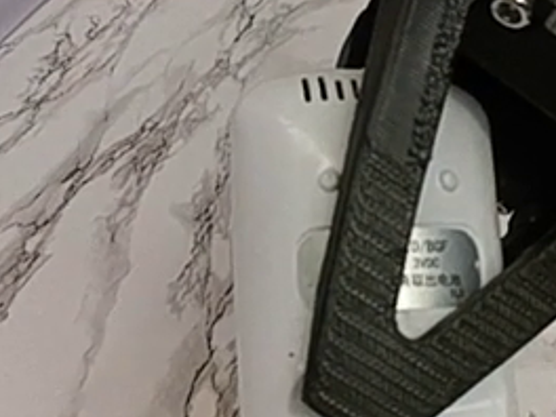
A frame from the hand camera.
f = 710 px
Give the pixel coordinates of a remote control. (274, 281)
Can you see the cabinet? No
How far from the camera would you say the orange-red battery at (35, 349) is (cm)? No orange-red battery visible
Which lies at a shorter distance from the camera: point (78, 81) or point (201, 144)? Point (201, 144)
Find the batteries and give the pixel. No batteries visible
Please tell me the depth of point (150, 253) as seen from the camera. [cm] Approx. 38.2cm
